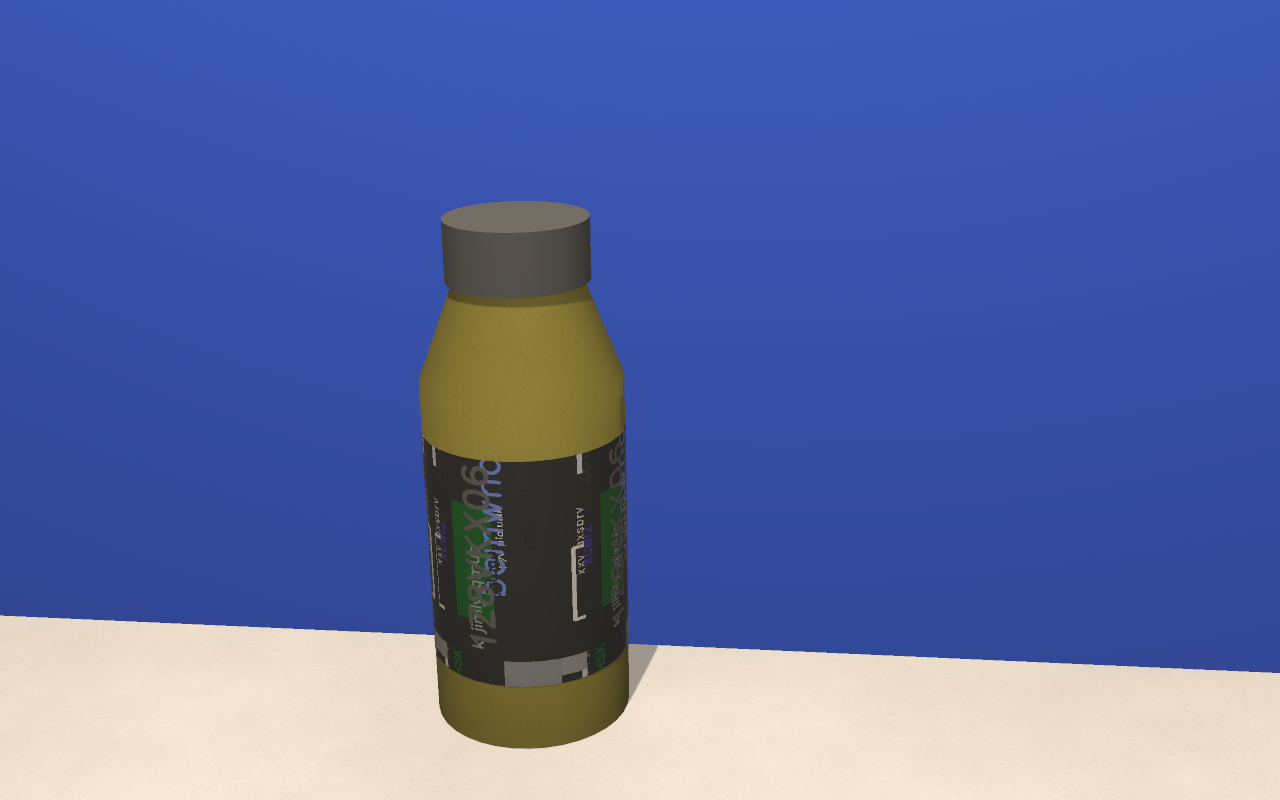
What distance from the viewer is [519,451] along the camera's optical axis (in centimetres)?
29.2

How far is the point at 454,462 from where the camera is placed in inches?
11.69

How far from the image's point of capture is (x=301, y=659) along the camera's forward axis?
352 mm

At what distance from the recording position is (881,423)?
60.6 cm

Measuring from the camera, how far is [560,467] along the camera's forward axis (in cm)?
29.5

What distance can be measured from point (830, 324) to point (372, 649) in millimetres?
291

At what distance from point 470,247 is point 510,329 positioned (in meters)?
0.018

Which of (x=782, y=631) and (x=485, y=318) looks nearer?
(x=485, y=318)

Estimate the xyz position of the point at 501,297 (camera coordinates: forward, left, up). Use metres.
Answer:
(0.288, 0.027, 0.020)

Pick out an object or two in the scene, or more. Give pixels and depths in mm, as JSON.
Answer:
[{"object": "bottle", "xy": [525, 482], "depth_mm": 294}]

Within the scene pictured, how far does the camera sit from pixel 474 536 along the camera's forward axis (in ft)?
0.984

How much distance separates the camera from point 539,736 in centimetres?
31.4

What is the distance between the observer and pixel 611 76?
1.874 feet

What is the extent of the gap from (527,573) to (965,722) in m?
0.102

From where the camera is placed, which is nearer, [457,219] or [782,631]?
[457,219]

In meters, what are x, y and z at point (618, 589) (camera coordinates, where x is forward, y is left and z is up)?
(0.316, 0.005, -0.041)

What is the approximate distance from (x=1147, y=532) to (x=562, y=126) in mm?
290

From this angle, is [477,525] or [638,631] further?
[638,631]
